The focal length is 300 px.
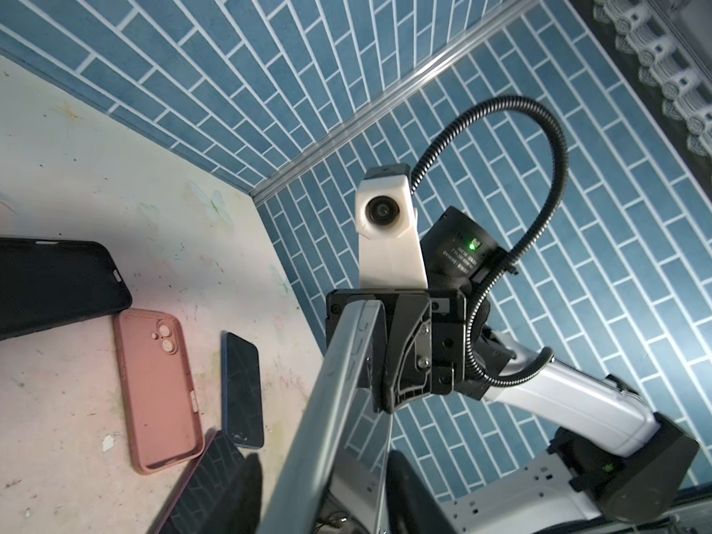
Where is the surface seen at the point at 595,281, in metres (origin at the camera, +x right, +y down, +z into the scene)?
(0.502, 0.034, 0.699)

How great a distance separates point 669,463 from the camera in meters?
0.30

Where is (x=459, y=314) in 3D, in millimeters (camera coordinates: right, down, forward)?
(64, 29, 196)

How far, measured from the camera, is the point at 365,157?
823 millimetres

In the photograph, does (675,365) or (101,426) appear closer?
(101,426)

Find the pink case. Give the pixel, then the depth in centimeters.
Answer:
[156,393], 27.6 centimeters

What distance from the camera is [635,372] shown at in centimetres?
67.6

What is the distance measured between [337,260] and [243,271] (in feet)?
1.01

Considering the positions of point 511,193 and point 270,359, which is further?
point 511,193

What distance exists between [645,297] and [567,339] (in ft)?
0.52

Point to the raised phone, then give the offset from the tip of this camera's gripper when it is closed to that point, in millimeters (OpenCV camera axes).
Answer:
(339,384), offset (6, -23, 5)

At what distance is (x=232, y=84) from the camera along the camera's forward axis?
0.53m

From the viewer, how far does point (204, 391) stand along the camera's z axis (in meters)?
0.34

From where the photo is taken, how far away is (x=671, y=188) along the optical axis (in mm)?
685

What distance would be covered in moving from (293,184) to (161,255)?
0.53 metres

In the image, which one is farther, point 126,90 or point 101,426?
point 126,90

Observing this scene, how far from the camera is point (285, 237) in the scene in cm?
85.7

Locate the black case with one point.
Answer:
(23,296)

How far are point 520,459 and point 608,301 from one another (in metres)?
0.38

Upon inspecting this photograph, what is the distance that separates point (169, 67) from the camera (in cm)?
44.4
